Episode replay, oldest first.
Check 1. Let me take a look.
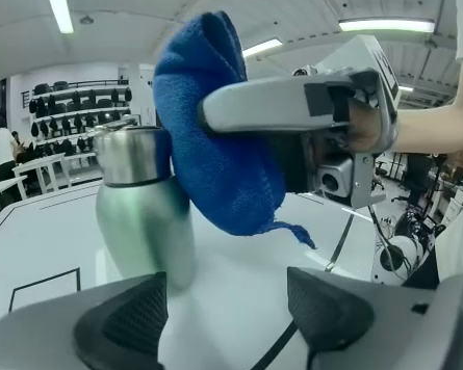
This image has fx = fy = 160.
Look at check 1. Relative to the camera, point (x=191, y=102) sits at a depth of 0.104 m.
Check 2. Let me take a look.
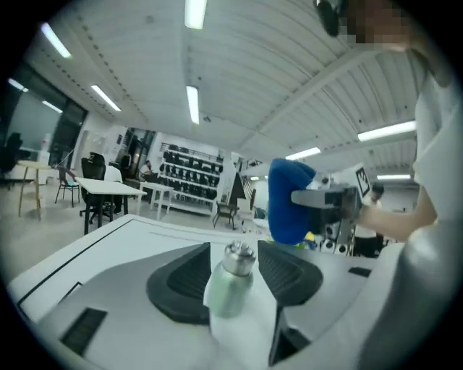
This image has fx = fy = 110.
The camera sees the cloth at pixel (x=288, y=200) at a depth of 0.165 m.
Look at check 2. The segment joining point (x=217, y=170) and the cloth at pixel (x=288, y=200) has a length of 3.523 m.
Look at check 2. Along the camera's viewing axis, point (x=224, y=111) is 2.359 m out.
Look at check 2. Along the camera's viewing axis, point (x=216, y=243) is 0.422 m out.
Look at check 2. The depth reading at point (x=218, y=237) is 0.480 m.
